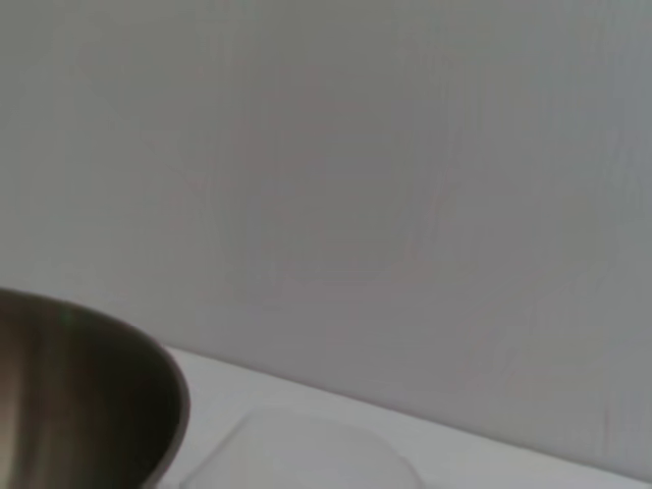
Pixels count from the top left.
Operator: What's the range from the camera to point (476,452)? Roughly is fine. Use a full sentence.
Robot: As far as I can tell, point (476,452) is 36 centimeters from the camera.
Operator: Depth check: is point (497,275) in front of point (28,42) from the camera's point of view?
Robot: yes
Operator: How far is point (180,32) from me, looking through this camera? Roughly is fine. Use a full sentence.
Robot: The depth of point (180,32) is 39 centimeters.
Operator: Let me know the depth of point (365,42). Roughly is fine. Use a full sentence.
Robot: The camera sees point (365,42) at a depth of 35 centimeters.
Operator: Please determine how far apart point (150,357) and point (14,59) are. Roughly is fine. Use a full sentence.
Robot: Measured in 3D, the distance from point (150,357) to point (14,59) is 33 centimeters.
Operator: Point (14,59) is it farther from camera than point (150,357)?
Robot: yes
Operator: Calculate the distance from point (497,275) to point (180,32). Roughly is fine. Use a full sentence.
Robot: Measured point to point, point (497,275) and point (180,32) are 25 centimeters apart.
